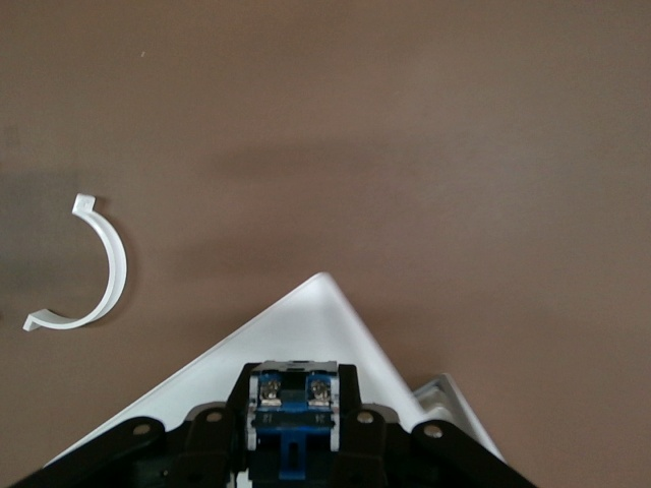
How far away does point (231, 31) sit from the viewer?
0.485m

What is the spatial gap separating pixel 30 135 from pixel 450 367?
24.45 inches

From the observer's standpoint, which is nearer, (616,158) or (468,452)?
(468,452)

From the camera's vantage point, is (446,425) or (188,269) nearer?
(446,425)

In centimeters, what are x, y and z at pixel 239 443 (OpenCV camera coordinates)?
(-2.8, 6.2, 12.2)

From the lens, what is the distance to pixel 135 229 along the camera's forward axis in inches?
20.01

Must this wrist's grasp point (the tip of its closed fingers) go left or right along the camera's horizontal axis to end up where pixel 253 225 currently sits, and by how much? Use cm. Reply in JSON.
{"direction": "left", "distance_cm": 8.1}

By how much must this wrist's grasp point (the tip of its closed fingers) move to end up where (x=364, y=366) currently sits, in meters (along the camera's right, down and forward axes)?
(0.033, 0.015, 0.080)

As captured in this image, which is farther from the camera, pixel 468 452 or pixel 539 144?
pixel 539 144

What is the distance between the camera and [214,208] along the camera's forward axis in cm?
49.3

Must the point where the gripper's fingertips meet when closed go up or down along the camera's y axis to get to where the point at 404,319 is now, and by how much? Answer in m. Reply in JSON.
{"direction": "down", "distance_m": 0.028}

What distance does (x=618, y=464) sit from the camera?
437 millimetres

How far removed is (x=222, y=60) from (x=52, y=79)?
0.782 feet

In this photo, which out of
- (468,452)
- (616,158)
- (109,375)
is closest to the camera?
(468,452)

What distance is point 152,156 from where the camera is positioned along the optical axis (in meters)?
0.503

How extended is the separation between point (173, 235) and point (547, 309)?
0.458m

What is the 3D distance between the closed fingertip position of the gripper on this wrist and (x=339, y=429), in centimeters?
5.3

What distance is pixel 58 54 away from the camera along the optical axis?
51.8 cm

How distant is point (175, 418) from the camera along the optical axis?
26.1 centimetres

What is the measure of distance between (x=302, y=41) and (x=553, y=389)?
50.3 cm

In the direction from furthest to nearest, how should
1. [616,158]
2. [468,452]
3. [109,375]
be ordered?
[109,375], [616,158], [468,452]

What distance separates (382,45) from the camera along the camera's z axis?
0.460m

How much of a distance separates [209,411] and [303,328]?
137 millimetres

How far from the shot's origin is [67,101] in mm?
517

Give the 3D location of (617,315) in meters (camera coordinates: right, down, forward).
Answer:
(0.322, 0.078, 0.432)

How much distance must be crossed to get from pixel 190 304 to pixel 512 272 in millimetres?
391

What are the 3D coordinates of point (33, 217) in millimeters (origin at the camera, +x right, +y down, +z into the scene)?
(-399, -39, 527)
